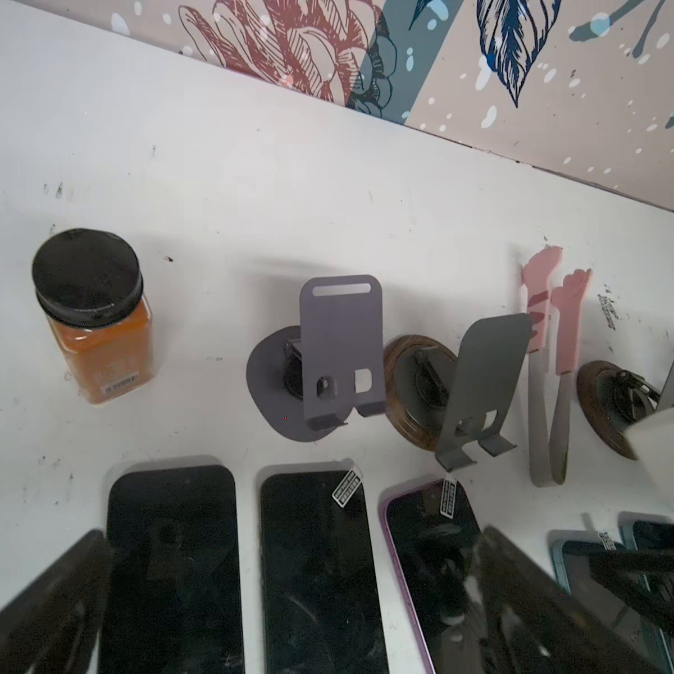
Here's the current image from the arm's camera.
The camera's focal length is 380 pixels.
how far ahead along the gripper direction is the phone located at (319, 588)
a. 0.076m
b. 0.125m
a
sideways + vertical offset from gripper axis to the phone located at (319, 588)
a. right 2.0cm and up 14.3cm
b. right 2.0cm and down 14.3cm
b
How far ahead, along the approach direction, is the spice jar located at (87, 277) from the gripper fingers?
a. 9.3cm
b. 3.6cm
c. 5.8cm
a
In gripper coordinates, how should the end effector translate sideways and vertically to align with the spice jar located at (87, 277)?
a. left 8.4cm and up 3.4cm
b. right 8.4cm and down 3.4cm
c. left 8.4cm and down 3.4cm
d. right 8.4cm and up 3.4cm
a
